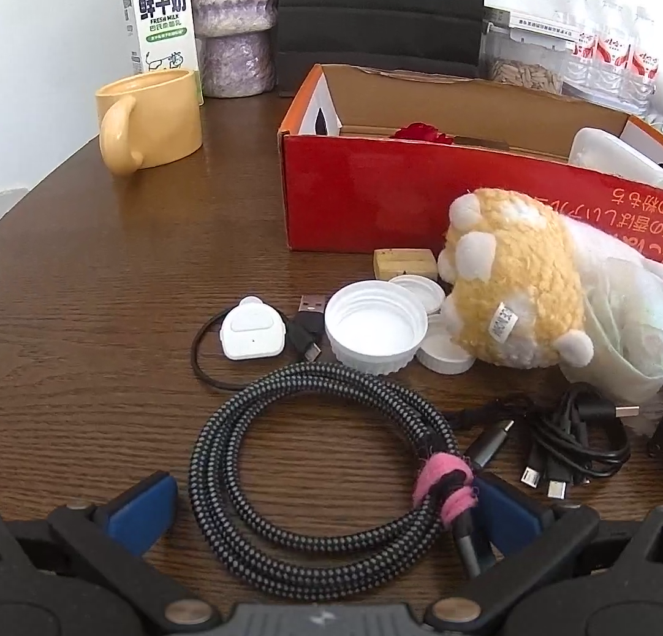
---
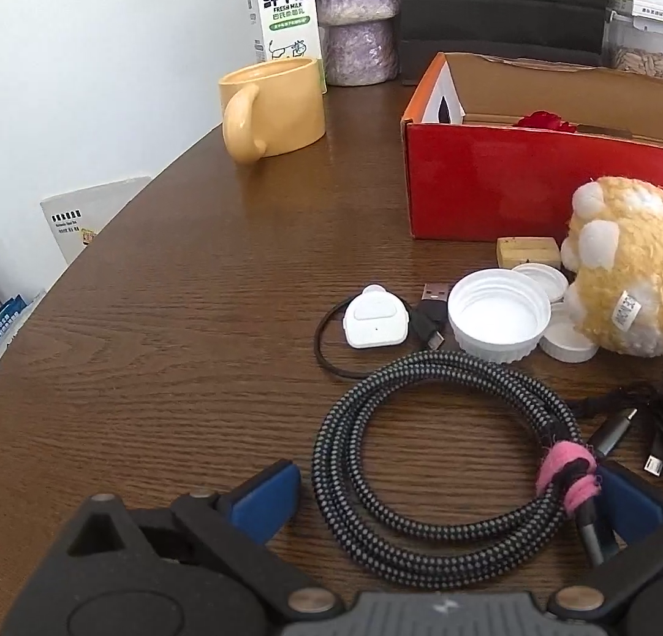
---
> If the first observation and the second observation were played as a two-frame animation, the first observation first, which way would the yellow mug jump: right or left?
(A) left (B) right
(B) right
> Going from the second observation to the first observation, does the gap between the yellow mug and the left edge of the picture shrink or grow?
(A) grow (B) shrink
(B) shrink
